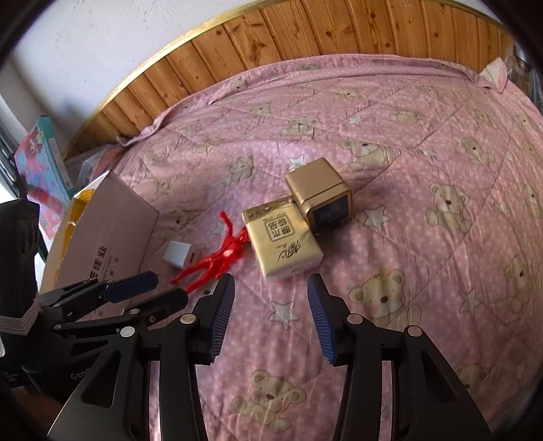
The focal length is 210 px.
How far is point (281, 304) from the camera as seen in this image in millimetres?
182

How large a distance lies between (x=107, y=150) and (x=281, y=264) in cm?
79.2

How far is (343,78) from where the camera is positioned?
35.0cm

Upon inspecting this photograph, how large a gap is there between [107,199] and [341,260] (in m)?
0.307

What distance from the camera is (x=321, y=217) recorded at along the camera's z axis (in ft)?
0.600

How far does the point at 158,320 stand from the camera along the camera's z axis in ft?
0.402

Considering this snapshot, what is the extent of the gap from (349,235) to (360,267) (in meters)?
0.034

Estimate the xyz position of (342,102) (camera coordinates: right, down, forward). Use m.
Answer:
(0.129, -0.213, 0.304)

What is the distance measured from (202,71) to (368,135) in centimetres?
44.8

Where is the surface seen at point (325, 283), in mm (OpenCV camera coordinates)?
(51, 52, 177)

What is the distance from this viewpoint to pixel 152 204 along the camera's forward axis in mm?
353

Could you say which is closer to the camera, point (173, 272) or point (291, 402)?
point (291, 402)

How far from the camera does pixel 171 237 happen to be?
0.930ft

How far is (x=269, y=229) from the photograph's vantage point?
190 millimetres

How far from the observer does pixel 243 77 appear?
0.416m

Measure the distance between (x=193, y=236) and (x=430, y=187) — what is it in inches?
11.73

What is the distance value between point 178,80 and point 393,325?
66.9 cm

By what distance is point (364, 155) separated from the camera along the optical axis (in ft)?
0.749

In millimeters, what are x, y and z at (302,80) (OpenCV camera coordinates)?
(77, -326, 386)

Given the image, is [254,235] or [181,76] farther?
[181,76]

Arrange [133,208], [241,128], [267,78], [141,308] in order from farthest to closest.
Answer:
[267,78]
[241,128]
[133,208]
[141,308]

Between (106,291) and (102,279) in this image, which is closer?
(106,291)

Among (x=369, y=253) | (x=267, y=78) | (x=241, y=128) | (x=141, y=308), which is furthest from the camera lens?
(x=267, y=78)
